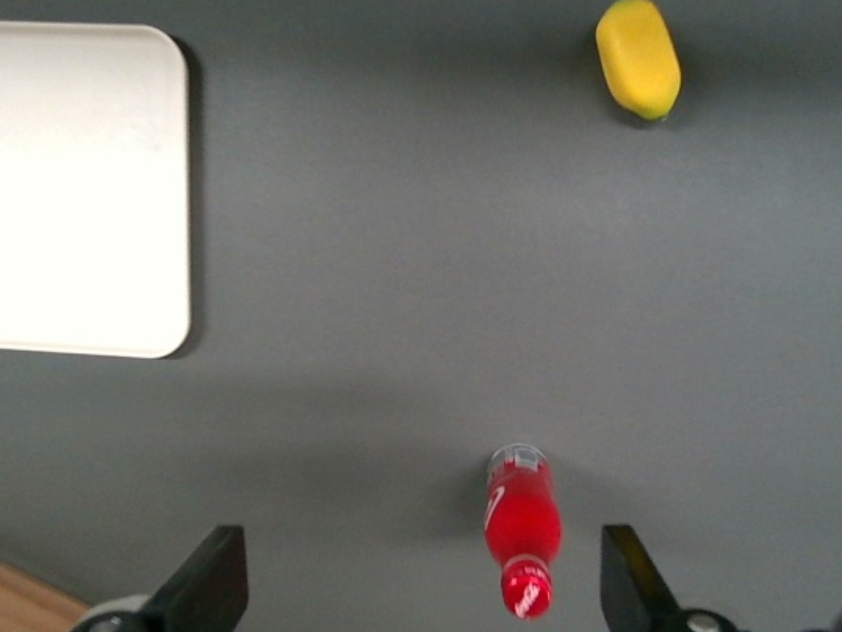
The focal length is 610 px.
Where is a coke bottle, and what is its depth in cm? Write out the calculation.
Location: (521, 524)
Edge pixels: (484, 531), (561, 531)
Size in pixels = 561 - 484 = 77 px
True size ~ 4.9 cm
Distance = focal length * true size / size in pixels = 610 * 4.9 / 77 = 38.8 cm
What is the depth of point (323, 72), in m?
0.480
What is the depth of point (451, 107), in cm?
47.8
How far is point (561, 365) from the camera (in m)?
0.499
